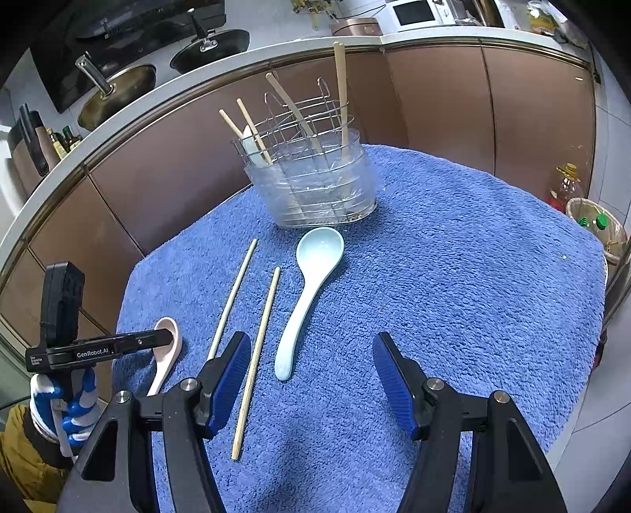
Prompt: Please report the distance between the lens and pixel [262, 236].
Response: Looks like 329 mm.

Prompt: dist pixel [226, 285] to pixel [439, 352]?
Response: About 238 mm.

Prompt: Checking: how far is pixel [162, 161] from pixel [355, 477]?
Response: I get 652 mm.

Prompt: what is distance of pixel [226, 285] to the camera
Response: That's 280 mm.

